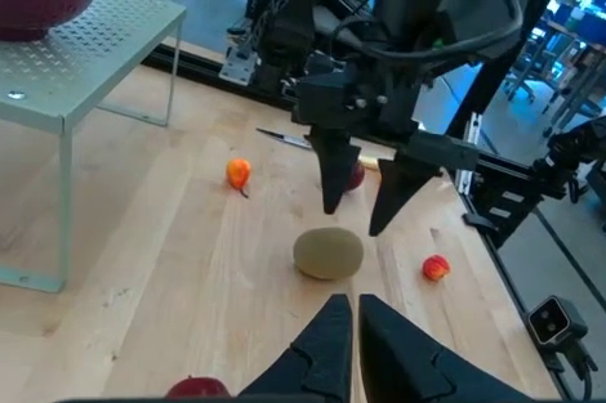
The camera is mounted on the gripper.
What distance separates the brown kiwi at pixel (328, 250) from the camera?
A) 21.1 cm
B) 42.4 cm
B)
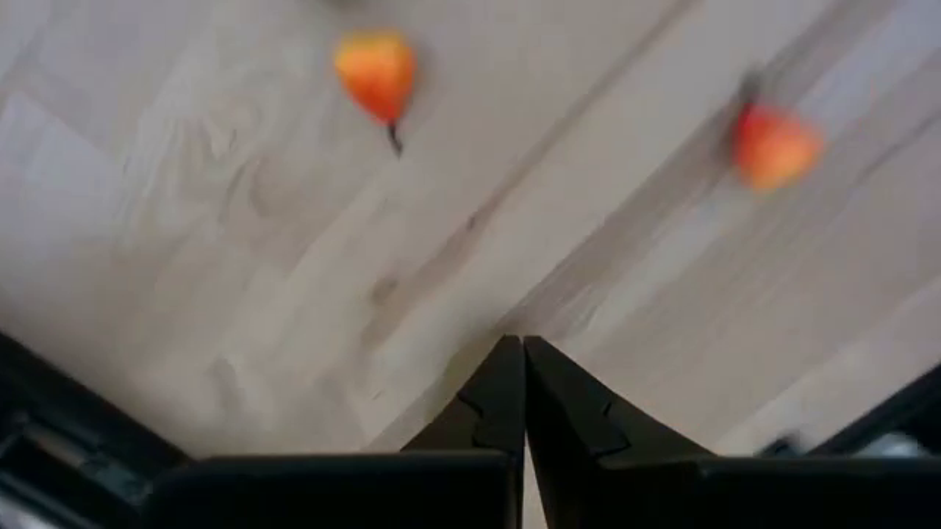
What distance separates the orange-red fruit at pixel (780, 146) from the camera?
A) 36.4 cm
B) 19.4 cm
B)
